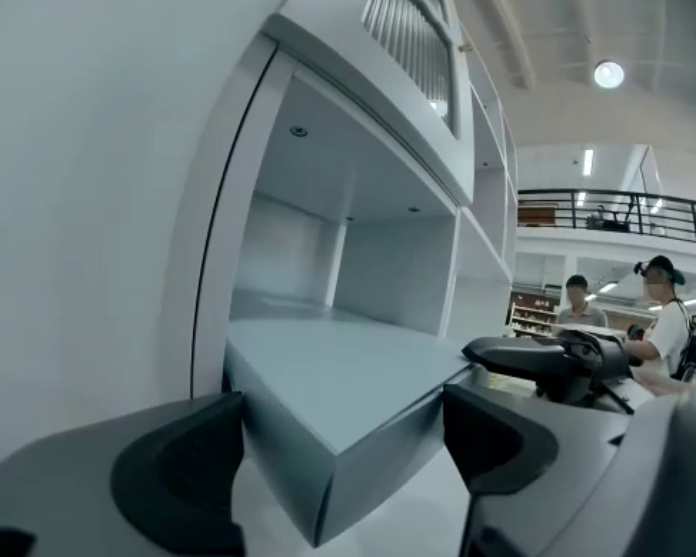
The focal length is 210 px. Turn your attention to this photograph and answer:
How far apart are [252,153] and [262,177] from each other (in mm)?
198

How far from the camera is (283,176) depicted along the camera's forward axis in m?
0.26

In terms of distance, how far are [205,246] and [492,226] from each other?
2.410ft

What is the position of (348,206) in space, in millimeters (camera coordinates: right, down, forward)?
(0, -115, 335)

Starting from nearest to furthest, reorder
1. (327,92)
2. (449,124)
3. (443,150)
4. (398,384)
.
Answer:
1. (398,384)
2. (327,92)
3. (443,150)
4. (449,124)

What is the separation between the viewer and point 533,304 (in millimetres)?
4395

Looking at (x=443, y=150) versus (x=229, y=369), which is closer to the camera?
(x=229, y=369)

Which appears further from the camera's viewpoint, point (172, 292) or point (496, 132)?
point (496, 132)

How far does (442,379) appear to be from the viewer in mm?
100

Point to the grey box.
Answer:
[330, 384]

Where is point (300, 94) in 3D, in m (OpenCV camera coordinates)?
(-0.031, -0.128, 0.123)

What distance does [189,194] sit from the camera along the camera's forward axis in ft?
0.27

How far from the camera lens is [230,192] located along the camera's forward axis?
9.5 centimetres

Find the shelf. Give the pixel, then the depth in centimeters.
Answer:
(312, 207), 37.3 centimeters

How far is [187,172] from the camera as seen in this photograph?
0.08m

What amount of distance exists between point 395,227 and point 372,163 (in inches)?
6.08

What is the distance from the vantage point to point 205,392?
92 mm

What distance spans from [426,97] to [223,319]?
11.21 inches

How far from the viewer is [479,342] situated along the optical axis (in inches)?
6.11
